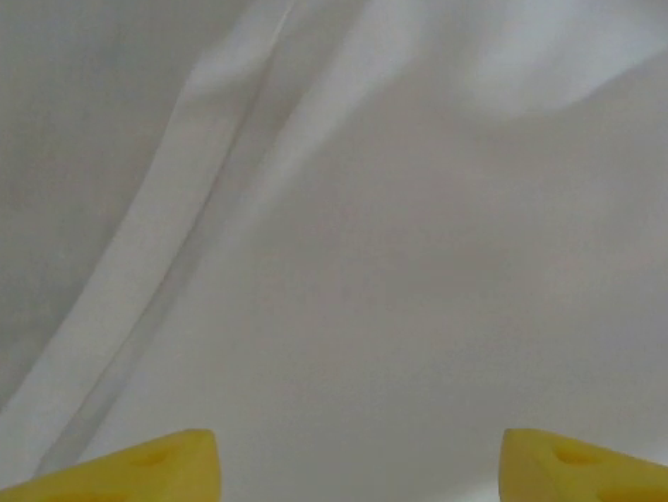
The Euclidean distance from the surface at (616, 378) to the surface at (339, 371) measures 8.3 cm.
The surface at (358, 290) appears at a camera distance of 16.5 cm.
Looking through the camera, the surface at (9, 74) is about 16.7 cm away.
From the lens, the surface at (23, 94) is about 16.7 cm away.
